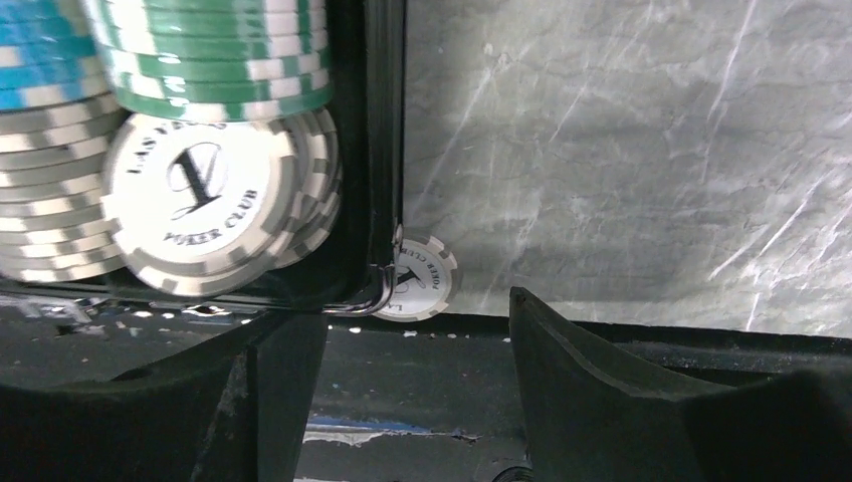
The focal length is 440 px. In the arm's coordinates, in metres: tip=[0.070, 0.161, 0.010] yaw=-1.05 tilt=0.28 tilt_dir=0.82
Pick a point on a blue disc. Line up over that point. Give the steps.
Blue disc: at (57, 72)
Spot straight below the gripper: (418, 284)
Error right in the picture ≈ -0.059 m
Error up in the picture ≈ 0.081 m
Picture right, in the arm's axes = (cos(yaw), sin(yaw)) = (cos(-1.05), sin(-1.05)) = (0.498, -0.867)
Picture up, in the arm's axes = (-sin(yaw), cos(yaw)) = (0.867, 0.498)
Move = error right × picture right + error up × picture up = -0.059 × (0.498, -0.867) + 0.081 × (0.867, 0.498) = (0.041, 0.091) m
Goal = tip + move = (0.070, 0.161) + (0.041, 0.091) = (0.111, 0.252) m
Length of the move = √(0.041² + 0.091²) = 0.100 m
Lined up to begin with (within 0.02 m)? 0.100 ≥ 0.02, so no
